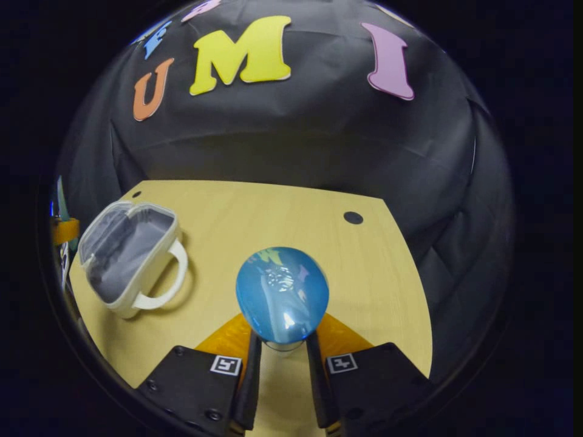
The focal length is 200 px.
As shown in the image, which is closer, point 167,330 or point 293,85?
point 167,330

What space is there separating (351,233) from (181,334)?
0.445 metres

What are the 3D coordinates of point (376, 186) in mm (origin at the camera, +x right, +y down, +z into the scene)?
(305, -135, 664)

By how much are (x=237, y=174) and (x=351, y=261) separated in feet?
1.767

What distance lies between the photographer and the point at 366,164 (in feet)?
2.021

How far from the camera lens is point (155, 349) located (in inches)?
7.85

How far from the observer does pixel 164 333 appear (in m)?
0.231

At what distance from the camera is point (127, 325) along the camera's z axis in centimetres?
22.3

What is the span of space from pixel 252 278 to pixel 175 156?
827 millimetres

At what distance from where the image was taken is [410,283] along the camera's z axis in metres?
0.354

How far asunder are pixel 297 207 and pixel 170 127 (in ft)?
2.003

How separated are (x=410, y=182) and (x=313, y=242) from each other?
0.474 meters

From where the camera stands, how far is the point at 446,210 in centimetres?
66.5

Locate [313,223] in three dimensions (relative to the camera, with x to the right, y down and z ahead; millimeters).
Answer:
(55, 12, 506)

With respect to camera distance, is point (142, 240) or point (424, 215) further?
point (424, 215)

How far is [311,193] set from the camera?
640 mm

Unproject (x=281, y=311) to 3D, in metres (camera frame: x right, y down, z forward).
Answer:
(-0.004, 0.041, 0.071)

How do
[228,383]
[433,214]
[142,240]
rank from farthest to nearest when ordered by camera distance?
[433,214], [142,240], [228,383]

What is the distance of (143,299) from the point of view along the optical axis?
0.245 m

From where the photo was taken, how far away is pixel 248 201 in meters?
0.584

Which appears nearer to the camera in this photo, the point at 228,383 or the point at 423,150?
the point at 228,383

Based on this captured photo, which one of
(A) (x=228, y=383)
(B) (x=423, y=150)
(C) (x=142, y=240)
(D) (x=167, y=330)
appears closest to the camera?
(A) (x=228, y=383)

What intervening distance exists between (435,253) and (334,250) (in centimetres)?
74.5
